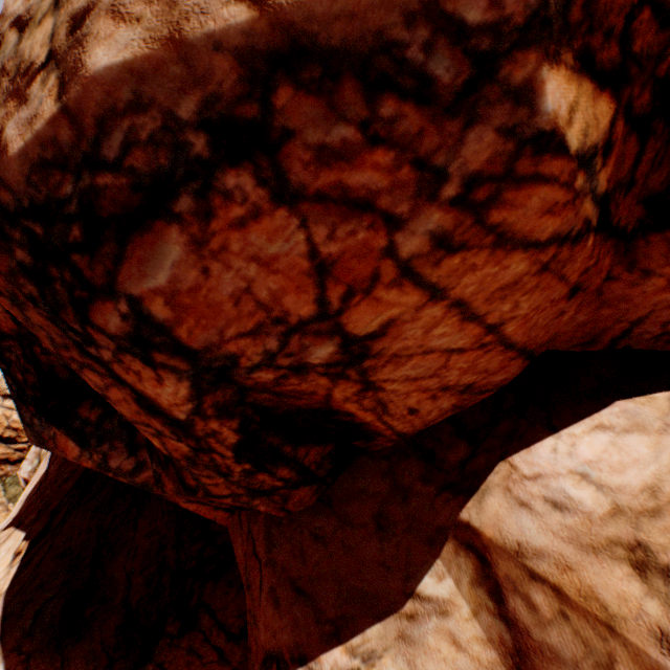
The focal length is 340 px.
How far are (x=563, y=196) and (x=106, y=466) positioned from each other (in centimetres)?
828

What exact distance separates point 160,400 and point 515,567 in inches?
167

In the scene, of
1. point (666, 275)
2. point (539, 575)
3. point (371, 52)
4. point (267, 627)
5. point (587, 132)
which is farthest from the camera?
point (267, 627)

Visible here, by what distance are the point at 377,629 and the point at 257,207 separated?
4986 millimetres

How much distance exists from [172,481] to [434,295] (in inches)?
221

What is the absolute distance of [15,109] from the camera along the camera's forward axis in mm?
2953

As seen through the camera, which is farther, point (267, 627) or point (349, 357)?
point (267, 627)

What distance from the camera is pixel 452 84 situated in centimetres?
245

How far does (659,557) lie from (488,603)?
5.40 ft

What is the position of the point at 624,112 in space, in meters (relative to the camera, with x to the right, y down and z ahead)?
(2.48, -1.90, 2.87)

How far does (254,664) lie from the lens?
5.29 meters

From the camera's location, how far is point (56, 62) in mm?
2738

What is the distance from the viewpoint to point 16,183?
2.97m

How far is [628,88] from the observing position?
279 centimetres

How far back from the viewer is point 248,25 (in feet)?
7.66

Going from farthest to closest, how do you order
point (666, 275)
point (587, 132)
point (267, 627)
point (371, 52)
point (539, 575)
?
point (267, 627), point (666, 275), point (539, 575), point (587, 132), point (371, 52)

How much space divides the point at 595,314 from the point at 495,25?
123 inches

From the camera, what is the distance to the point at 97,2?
2.56m

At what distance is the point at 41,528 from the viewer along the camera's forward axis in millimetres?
10930

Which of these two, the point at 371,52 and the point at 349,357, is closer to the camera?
the point at 371,52

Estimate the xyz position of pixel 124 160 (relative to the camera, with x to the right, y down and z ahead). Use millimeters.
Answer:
(-1701, -1405, 2701)

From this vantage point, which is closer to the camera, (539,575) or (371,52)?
(371,52)

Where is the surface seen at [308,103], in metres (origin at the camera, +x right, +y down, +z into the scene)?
(-0.20, -1.74, 2.51)
